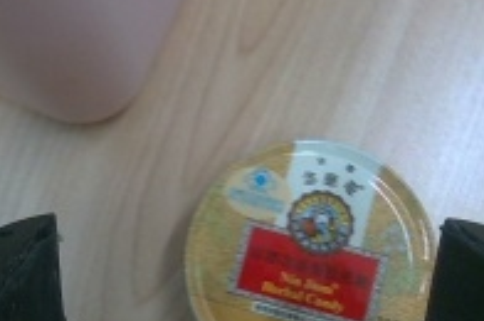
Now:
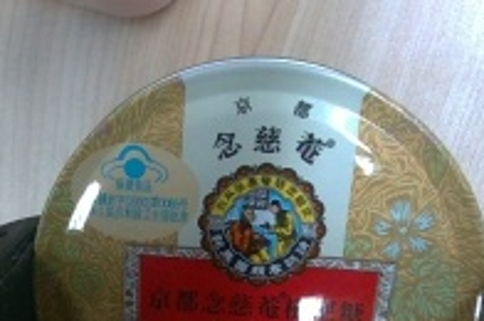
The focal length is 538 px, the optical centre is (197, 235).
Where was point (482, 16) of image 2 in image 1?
[440, 174]
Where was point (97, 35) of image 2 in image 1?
[32, 138]
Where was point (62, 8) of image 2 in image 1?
[0, 105]
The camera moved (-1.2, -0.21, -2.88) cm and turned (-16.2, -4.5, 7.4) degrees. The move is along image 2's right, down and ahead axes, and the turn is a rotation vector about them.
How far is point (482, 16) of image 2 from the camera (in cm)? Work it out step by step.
In image 1: (440, 174)
Lens distortion: small
With the camera's turn undone = (440, 174) rotated by (16.2, 4.5, -7.4) degrees = (495, -35)
Parallax in y = -35 − 16 = -51 px
Pixels from centre = -35 − 235 = -270 px
Depth = (focal length × move down − pixels from centre × move ahead) / parallax = (538 × (-0.21) − (-270) × (-2.88)) / (-51) = (-112.98 − 777.6) / (-51) = -890.58 / (-51) = 17.5 cm
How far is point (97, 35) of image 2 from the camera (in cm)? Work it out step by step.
In image 1: (32, 138)
Lens distortion: small
With the camera's turn undone = (32, 138) rotated by (16.2, 4.5, -7.4) degrees = (43, -6)
Parallax in x = 43 − 97 = -54 px
Pixels from centre = 43 − 197 = -154 px
Depth = (focal length × move right − pixels from centre × move ahead) / parallax = (538 × (-1.2) − (-154) × (-2.88)) / (-54) = (-645.6 − 443.52) / (-54) = -1089.12 / (-54) = 20.2 cm
